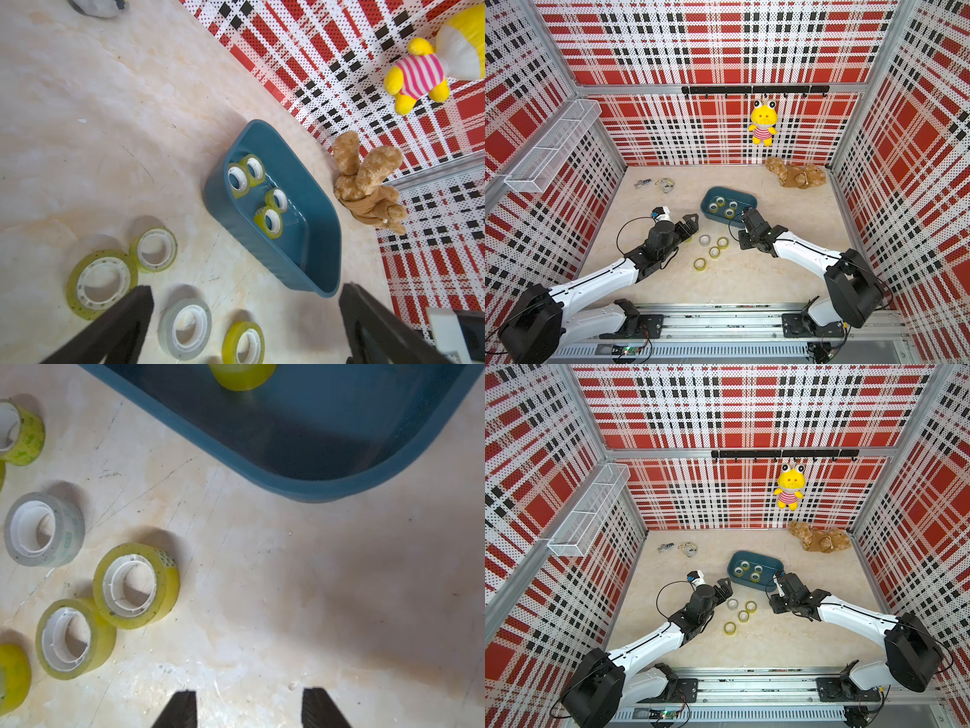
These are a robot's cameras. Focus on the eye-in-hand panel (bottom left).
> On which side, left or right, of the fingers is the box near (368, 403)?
Right
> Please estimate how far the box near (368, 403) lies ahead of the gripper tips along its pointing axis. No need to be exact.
Approximately 0.13 m
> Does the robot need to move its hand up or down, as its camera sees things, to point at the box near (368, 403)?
Up
